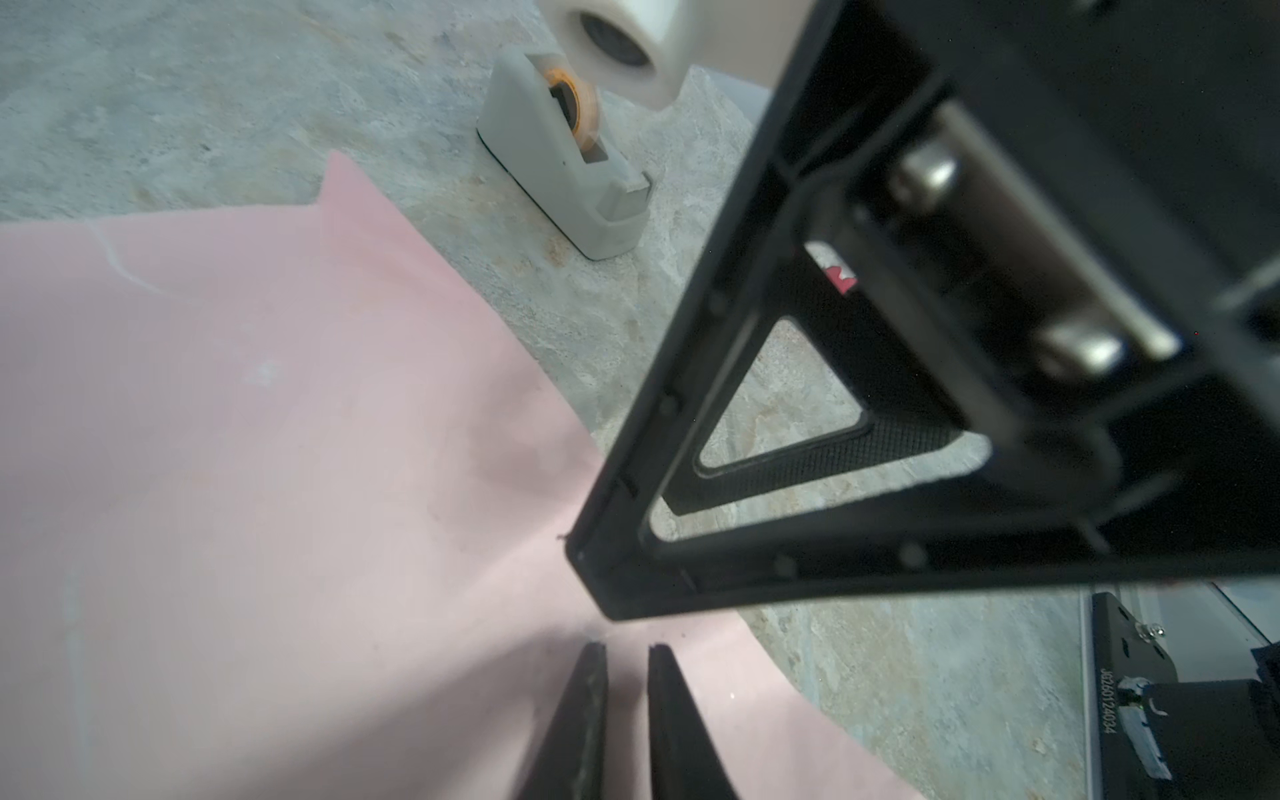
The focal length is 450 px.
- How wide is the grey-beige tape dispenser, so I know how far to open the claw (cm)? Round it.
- 6cm
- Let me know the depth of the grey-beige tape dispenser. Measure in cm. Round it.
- 25cm
